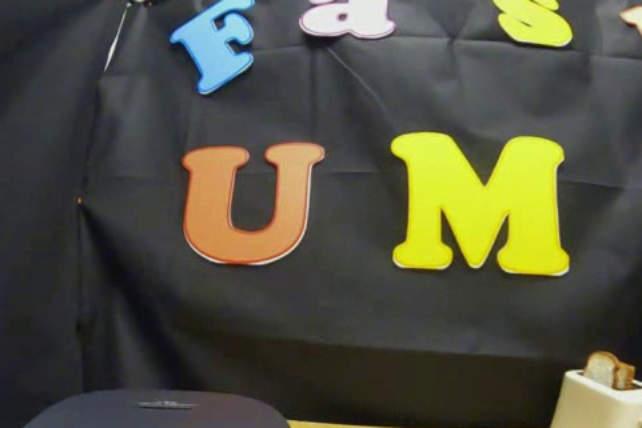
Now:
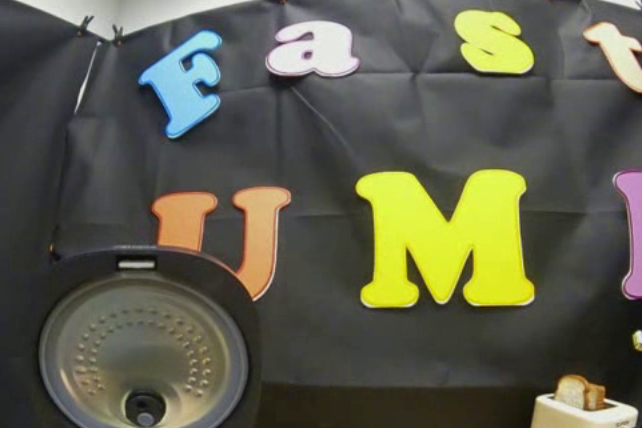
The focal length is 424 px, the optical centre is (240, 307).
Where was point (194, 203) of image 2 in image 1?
[225, 157]
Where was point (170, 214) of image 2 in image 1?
[200, 167]
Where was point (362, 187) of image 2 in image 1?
[397, 146]
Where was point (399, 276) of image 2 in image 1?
[433, 238]
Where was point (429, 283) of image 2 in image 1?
[463, 246]
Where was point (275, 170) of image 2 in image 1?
[309, 126]
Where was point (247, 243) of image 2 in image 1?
[279, 197]
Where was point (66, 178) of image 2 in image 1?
[95, 133]
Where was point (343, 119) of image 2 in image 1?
[379, 80]
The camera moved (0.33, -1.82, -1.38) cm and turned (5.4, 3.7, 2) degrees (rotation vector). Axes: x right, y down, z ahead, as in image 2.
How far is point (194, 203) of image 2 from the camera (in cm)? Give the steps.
In image 1: (225, 157)
Lens distortion: too large to triangulate
Estimated depth ≈ 90.0 cm
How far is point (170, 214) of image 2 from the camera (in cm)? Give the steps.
In image 1: (200, 167)
Lens distortion: too large to triangulate
Estimated depth ≈ 91.6 cm
